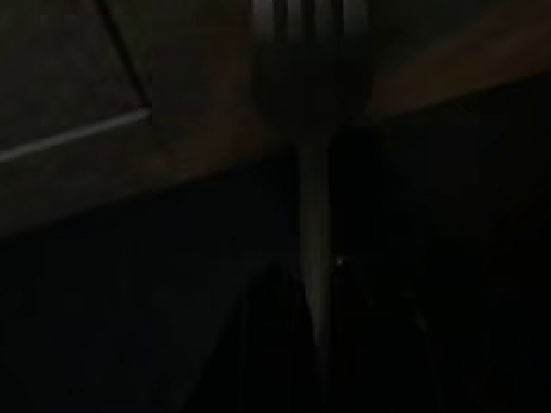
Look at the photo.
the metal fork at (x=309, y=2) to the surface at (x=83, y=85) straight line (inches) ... 8
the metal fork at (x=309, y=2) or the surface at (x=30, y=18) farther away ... surface at (x=30, y=18)
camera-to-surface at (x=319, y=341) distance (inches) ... 4
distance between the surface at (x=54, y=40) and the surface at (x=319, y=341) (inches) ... 8
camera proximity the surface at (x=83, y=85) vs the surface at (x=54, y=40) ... surface at (x=54, y=40)
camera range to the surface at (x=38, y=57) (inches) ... 11
